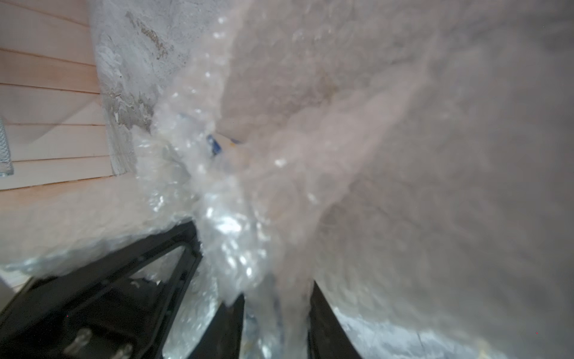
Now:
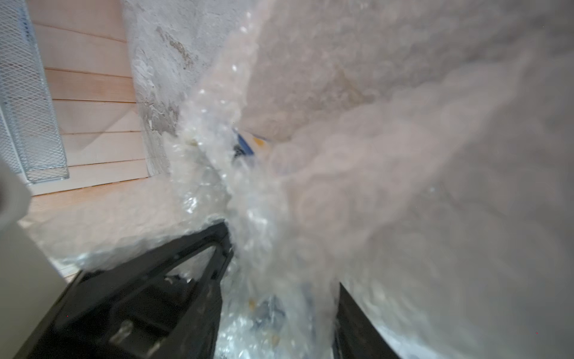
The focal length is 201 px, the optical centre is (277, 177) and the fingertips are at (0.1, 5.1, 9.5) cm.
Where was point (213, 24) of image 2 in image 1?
[190, 13]
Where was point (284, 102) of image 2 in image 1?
[265, 102]
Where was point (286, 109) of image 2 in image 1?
[266, 109]
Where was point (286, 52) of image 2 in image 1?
[266, 55]
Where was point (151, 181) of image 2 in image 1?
[116, 180]
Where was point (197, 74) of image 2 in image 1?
[172, 65]
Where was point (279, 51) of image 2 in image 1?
[259, 53]
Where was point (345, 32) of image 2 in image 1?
[325, 38]
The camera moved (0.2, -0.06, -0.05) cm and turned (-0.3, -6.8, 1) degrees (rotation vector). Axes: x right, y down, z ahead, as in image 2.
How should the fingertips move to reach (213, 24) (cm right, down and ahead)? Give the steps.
In image 1: (190, 13)
Lens distortion: small
With the camera's turn undone = (190, 13) rotated by (0.3, 6.8, -1) degrees = (214, 20)
Parallax in y = 20 - 24 = -4 px, too small to triangulate
Depth by eye: about 17.5 cm
Right of the camera: about -5.6 cm
Down from the camera: about -12.5 cm
From the fingertips = (right, down, depth) - fingertips = (-5.6, -12.5, 17.5) - (0.1, 5.1, 9.5) = (-5.7, -17.6, 8.0) cm
If I closed now, would that point be between the fingertips? no
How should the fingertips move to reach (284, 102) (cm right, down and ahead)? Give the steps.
In image 1: (265, 102)
Lens distortion: small
With the camera's turn undone = (265, 102) rotated by (0.3, 6.8, -1) degrees = (288, 101)
Parallax in x = 288 - 284 = 4 px, too small to triangulate
Depth by eye: about 13.1 cm
Right of the camera: about 0.5 cm
Down from the camera: about -4.5 cm
From the fingertips = (right, down, depth) - fingertips = (0.5, -4.5, 13.1) - (0.1, 5.1, 9.5) = (0.4, -9.6, 3.6) cm
If I closed now, would that point be between the fingertips? no
